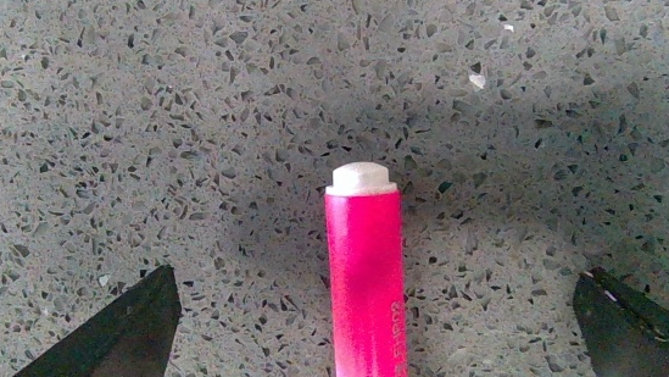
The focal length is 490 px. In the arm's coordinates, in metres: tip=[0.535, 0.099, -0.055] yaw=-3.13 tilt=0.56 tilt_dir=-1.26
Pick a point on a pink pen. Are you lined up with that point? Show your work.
Pink pen: at (368, 314)
Spot straight below the gripper: (366, 282)
Offset right in the picture ≈ 0.001 m
Offset up in the picture ≈ -0.006 m
Picture right, in the arm's axes = (cos(yaw), sin(yaw)) = (cos(-3.13), sin(-3.13)) = (-1.000, -0.012)
Picture up, in the arm's axes = (-sin(yaw), cos(yaw)) = (0.012, -1.000)
Move = offset right × picture right + offset up × picture up = 0.001 × (-1.000, -0.012) + (-0.006) × (0.012, -1.000) = (-0.001, 0.006) m
Target = tip + move = (0.535, 0.099) + (-0.001, 0.006) = (0.534, 0.105) m
Distance to move = √((-0.001)² + 0.006²) = 0.006 m
Lined up (within 0.02 m)? 0.006 < 0.02, so yes
